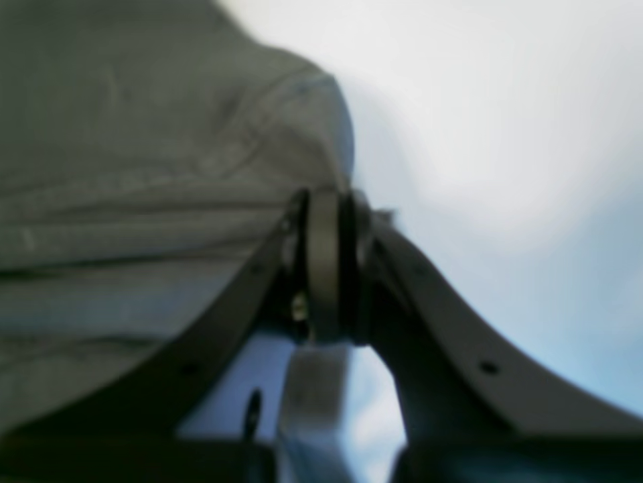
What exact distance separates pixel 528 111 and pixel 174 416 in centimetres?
16.2

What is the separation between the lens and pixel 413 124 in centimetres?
14.1

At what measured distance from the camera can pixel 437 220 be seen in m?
0.151

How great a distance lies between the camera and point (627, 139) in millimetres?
156

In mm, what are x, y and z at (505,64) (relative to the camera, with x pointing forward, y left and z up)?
(141, -72, 69)

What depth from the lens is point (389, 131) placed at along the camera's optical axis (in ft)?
0.459

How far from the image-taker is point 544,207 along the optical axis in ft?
0.519

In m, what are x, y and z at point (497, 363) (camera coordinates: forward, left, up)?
(0.057, -0.028, -0.019)

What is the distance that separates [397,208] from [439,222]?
0.020 metres

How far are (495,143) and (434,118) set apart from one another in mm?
29

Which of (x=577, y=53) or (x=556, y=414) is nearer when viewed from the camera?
(x=556, y=414)

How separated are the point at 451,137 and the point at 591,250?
90 mm

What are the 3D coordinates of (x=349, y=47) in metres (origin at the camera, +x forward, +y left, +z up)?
(0.131, -0.010, 0.069)

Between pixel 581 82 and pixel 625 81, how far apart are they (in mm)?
21

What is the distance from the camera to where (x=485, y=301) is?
16.3 centimetres

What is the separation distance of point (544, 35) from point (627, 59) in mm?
40

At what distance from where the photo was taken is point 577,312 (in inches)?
6.81

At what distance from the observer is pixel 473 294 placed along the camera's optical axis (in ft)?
0.528

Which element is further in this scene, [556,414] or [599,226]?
[599,226]

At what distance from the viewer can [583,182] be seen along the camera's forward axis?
0.520ft
